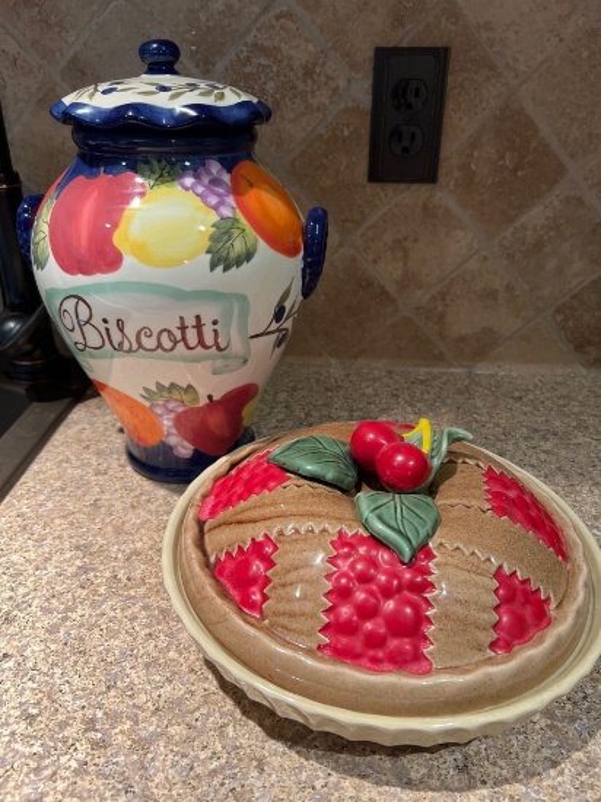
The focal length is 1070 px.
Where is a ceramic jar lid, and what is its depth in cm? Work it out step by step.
Pixel: (161, 98)
Edge pixels: (59, 101), (269, 110)
Size in the image = √((269 − 59)² + (110 − 101)²) = 210 px
Real size ≈ 14.1 cm
Depth = focal length × real size / size in the image = 1070 × 14.1 / 210 = 71.8 cm
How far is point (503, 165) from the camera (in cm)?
97.0
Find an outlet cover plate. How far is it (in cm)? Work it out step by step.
Pixel: (407, 113)
Edge pixels: (401, 181), (413, 47)
Size in the image = √((413 − 401)² + (181 − 47)²) = 135 px
Real size ≈ 12.0 cm
Depth = focal length × real size / size in the image = 1070 × 12.0 / 135 = 95.1 cm
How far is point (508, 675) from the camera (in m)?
0.587
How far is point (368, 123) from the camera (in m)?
0.957
